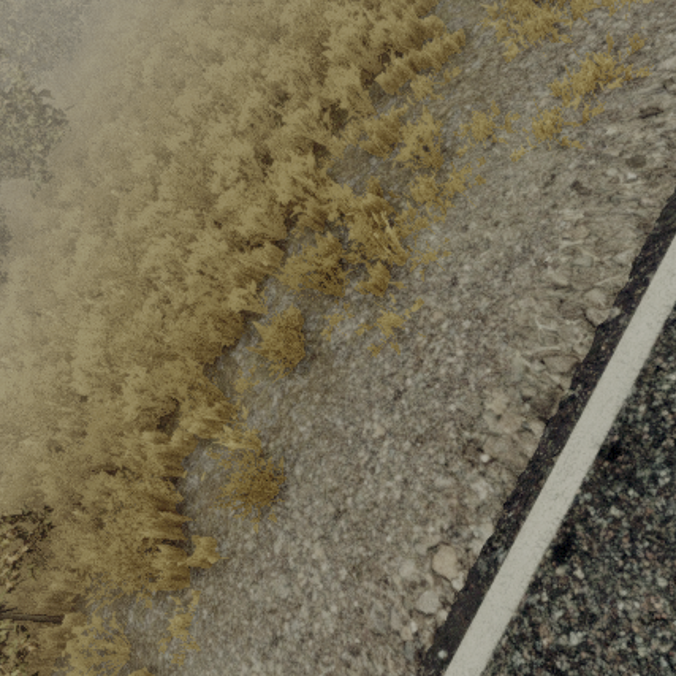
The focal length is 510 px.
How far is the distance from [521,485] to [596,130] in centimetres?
266

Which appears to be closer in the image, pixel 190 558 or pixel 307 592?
pixel 307 592

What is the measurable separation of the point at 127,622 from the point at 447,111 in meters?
5.67

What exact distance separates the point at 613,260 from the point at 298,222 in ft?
10.4

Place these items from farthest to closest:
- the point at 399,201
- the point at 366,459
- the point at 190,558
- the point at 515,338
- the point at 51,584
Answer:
the point at 51,584 → the point at 399,201 → the point at 190,558 → the point at 366,459 → the point at 515,338

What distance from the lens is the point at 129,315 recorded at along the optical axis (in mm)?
6042

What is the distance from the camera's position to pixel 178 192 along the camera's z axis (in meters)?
6.83

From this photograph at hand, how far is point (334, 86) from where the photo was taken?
5909 millimetres

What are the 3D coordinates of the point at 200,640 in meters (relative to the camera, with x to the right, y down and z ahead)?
(-1.12, 2.45, 4.07)

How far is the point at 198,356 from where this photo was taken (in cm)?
548

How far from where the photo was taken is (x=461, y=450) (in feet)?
11.3

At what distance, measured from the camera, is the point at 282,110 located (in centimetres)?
681

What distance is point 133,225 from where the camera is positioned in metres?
7.32

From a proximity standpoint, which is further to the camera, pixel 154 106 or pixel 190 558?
pixel 154 106

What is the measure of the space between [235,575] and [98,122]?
11.7 meters

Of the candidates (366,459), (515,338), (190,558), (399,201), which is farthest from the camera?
(399,201)

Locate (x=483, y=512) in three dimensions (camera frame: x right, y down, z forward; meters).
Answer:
(0.89, 1.07, 3.17)

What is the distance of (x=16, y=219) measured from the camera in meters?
11.9

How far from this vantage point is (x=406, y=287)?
430 cm

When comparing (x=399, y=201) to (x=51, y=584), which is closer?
(x=399, y=201)

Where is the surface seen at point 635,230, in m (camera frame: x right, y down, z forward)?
(1.89, -0.69, 3.31)

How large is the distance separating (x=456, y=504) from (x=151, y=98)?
9.35m

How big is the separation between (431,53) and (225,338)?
3532 mm
